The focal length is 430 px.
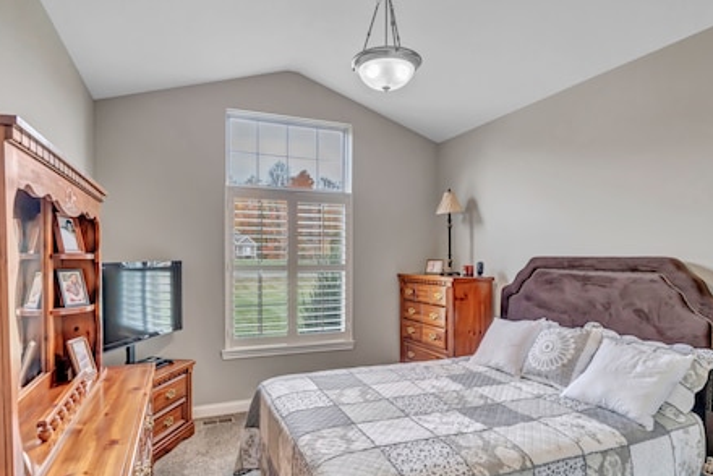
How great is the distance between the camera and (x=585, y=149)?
314 centimetres

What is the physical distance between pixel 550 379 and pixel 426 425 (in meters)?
1.06

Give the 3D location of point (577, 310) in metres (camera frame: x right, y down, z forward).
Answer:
(1.52, 0.51, 2.99)

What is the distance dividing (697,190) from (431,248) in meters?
2.47

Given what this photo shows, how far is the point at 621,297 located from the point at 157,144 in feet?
11.8

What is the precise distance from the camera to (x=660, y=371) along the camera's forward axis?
6.93ft

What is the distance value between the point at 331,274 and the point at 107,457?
2956mm

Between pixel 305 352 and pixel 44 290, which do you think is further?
pixel 305 352

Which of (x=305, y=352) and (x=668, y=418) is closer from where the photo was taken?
(x=668, y=418)

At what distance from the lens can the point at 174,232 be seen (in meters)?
3.63

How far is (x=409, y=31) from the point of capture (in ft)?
9.75

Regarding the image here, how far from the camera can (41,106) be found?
215 cm

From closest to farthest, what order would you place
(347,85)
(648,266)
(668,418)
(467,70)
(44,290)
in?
(44,290)
(668,418)
(648,266)
(467,70)
(347,85)

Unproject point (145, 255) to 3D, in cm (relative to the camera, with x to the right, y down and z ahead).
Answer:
(-173, 15, 353)

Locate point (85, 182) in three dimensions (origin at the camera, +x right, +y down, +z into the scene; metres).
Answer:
(-1.17, -0.24, 1.88)

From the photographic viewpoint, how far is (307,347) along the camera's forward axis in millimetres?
4057

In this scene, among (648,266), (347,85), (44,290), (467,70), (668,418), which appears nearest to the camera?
(44,290)

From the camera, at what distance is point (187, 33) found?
2.85 m

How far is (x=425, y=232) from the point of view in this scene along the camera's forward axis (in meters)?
4.63

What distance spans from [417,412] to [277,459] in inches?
28.6

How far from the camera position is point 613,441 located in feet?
6.12

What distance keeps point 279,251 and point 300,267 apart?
10.1 inches

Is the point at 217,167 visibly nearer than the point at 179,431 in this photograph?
No
